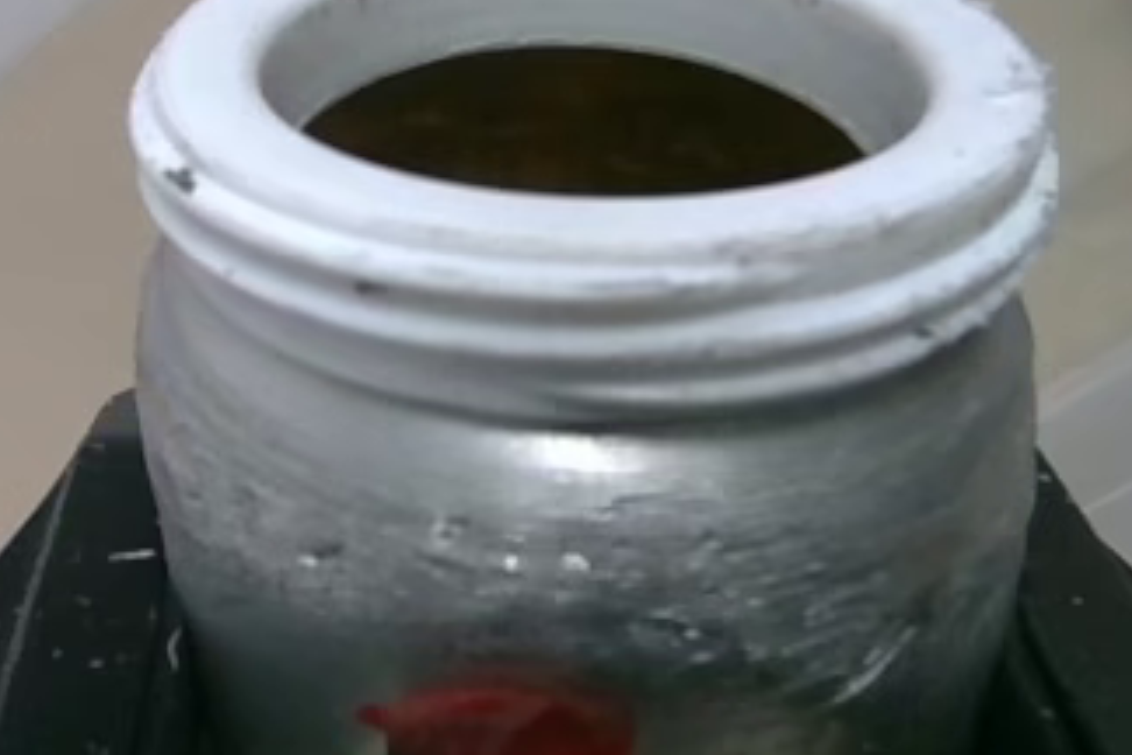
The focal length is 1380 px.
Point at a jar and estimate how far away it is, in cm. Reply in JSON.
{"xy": [585, 407], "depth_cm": 5.3}
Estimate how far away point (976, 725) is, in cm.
6.6
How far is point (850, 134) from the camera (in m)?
0.07
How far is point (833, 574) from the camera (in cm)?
5.6
